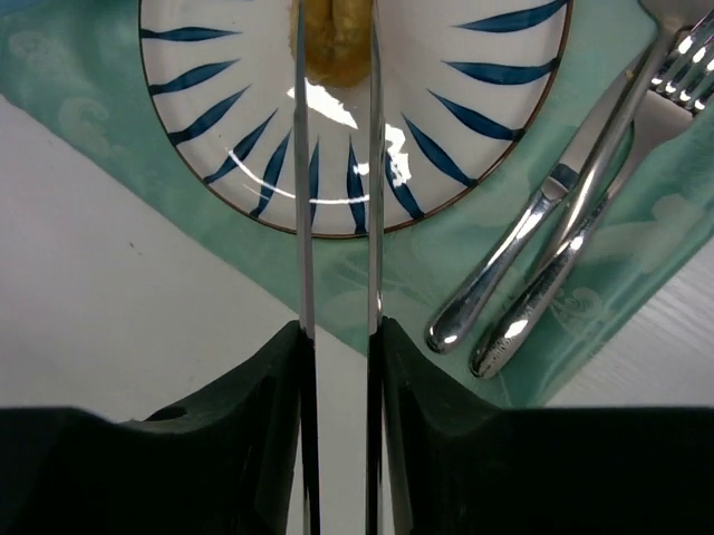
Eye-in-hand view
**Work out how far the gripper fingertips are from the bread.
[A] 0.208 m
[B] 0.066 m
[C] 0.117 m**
C

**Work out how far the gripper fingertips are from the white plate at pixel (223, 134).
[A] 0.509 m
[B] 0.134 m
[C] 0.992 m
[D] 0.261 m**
B

